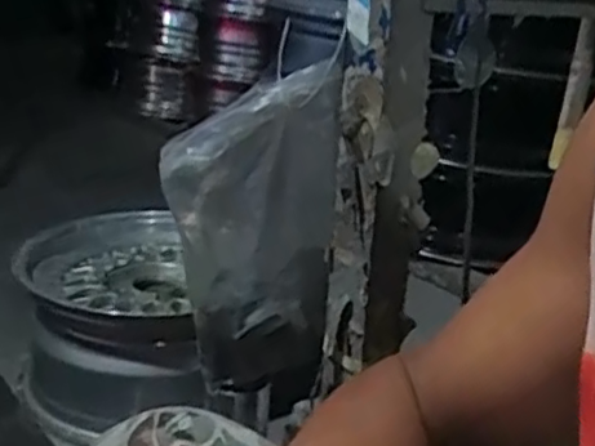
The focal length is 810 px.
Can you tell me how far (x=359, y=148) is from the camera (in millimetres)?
652

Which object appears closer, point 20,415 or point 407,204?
point 407,204

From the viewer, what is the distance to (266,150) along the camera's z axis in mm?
694

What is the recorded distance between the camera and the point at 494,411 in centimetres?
33.2

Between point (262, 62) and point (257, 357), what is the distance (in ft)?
4.681

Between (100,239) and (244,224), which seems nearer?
(244,224)

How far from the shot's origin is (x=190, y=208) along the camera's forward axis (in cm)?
72.3

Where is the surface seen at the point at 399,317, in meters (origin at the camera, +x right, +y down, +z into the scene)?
(0.092, 0.086, 0.724)

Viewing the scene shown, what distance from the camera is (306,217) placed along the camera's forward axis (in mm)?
730

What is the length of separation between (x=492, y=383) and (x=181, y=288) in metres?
1.009

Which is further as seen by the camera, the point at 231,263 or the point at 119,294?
the point at 119,294

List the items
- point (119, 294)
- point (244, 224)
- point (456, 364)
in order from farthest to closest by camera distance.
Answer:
1. point (119, 294)
2. point (244, 224)
3. point (456, 364)

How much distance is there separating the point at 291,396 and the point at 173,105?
1551mm

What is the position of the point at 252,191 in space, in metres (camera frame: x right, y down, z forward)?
(-0.039, -0.028, 0.707)

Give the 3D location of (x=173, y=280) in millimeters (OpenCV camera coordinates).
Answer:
(-203, 94, 1329)

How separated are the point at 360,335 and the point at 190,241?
0.574 feet

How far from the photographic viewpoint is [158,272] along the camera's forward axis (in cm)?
133.9

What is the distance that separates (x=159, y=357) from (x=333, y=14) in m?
1.019

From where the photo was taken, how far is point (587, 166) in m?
0.287

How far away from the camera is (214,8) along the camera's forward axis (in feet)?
6.958

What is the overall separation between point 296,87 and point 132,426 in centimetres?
35.0

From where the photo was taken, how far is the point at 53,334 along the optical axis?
1.181 m

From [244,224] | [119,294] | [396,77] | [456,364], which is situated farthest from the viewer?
[119,294]
